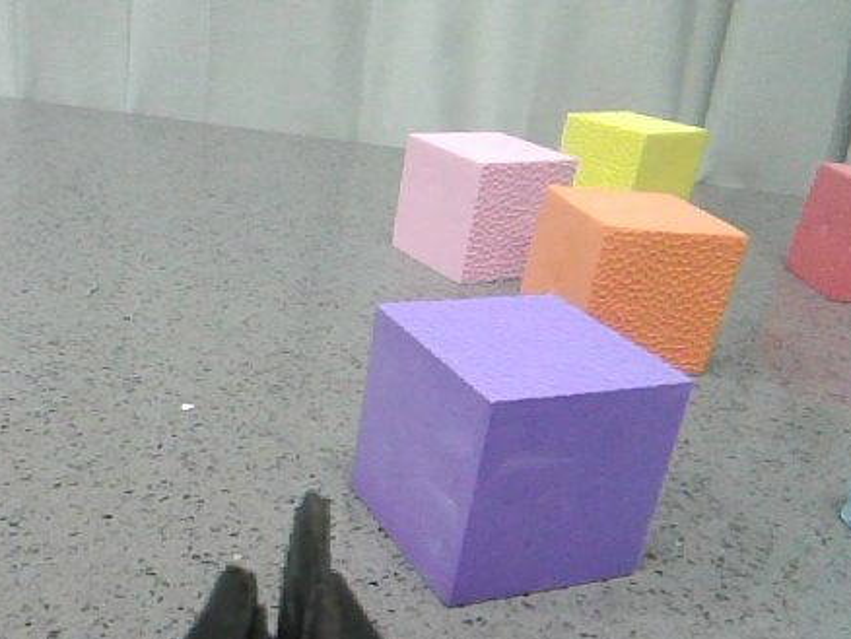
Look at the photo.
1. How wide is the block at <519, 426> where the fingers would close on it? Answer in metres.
Close to 0.083 m.
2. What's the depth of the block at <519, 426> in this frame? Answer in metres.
Close to 0.223 m.
